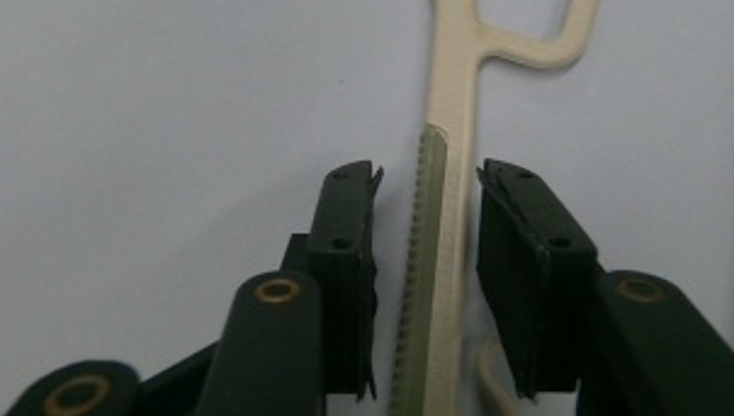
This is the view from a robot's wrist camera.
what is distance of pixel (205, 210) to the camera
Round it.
11 centimeters
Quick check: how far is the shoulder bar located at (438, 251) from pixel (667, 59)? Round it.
7 centimeters
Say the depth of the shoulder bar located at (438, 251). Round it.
10 centimeters
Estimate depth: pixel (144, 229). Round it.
11 centimeters
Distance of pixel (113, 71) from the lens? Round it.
12 centimeters
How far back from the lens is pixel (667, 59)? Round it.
12 centimeters
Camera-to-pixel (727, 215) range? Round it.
11 centimeters
